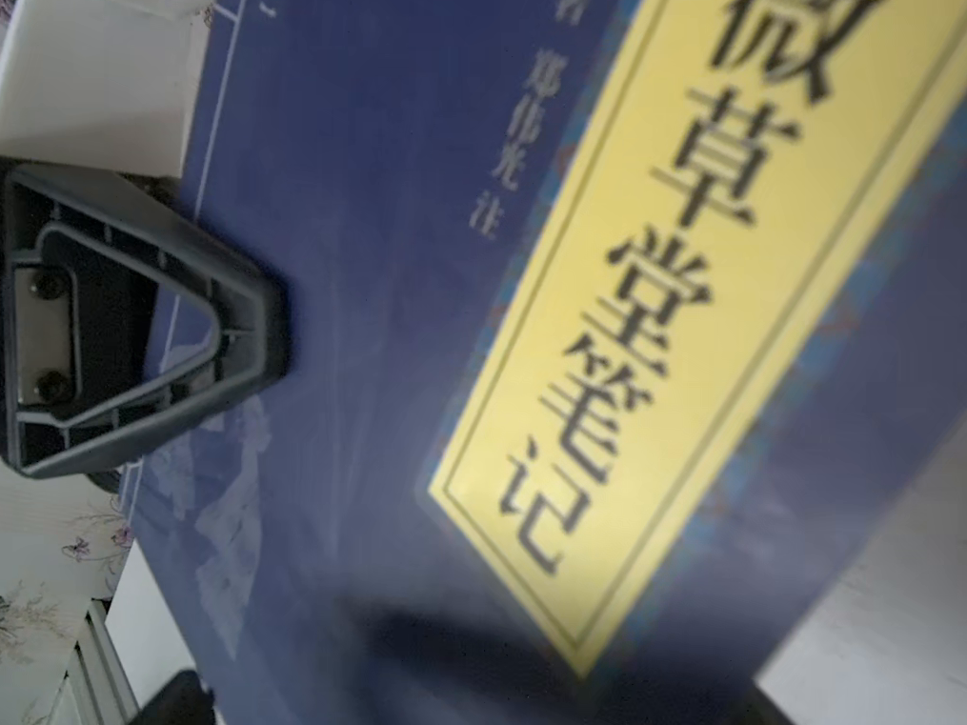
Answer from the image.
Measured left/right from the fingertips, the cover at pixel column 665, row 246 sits 22 mm to the right.
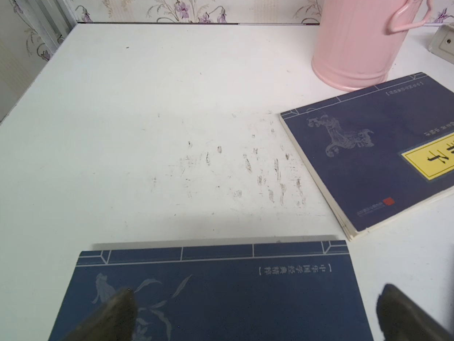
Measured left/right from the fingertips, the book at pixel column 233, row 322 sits 15 mm to the left.
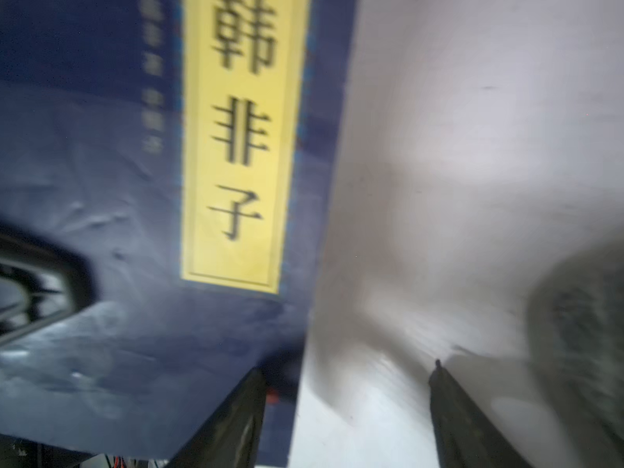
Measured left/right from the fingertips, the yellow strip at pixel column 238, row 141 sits 27 mm to the left.
